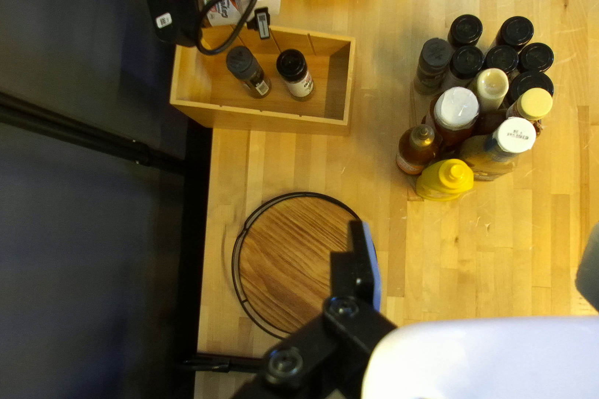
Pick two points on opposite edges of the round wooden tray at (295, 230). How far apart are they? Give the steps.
Real size ≈ 24.2 cm
Edge pixels: (258, 325), (313, 193)
Apparent size = √((313 - 258)² + (325 - 193)²) = 143 px
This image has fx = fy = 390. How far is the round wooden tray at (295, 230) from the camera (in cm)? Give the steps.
Distance = focal length × real size / apparent size = 390 × 24.2 / 143 = 66.0 cm
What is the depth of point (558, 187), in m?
0.623
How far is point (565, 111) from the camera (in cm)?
63.1
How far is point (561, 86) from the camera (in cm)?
63.5
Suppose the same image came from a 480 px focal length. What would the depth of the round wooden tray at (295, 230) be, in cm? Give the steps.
Distance = focal length × real size / apparent size = 480 × 24.2 / 143 = 81.2 cm
